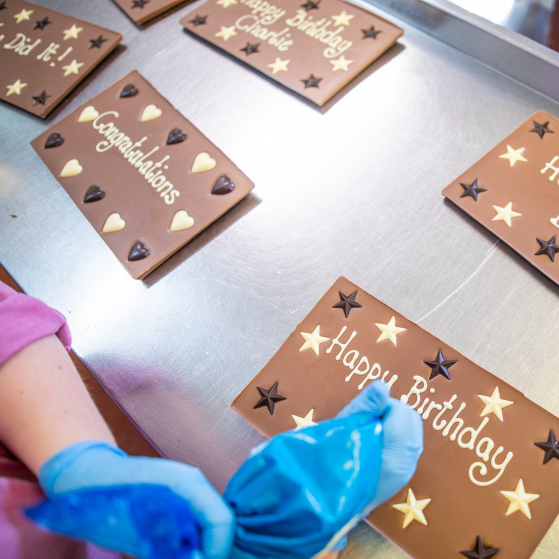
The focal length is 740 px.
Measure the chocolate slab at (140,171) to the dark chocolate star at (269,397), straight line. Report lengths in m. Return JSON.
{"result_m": 0.232}
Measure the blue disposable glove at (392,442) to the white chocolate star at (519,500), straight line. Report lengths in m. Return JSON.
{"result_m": 0.099}
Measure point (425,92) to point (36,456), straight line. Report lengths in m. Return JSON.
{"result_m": 0.442}
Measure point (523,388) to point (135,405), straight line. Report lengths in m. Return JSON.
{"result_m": 0.287}
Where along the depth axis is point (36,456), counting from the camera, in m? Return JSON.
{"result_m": 0.457}
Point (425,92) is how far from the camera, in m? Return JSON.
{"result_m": 0.657}
